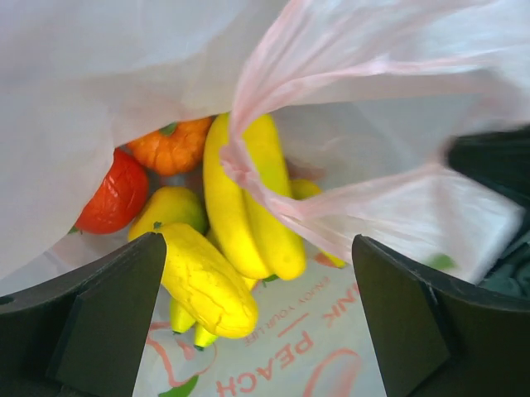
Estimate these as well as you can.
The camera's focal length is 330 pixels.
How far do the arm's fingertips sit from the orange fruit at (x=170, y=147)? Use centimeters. 16.7 centimeters
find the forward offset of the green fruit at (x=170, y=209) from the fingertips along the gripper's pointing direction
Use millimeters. 90 millimeters
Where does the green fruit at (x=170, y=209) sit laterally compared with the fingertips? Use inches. left: 3.0 inches
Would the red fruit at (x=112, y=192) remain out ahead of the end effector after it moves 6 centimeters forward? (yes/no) yes
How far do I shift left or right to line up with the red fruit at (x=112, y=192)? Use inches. left: 5.0 inches
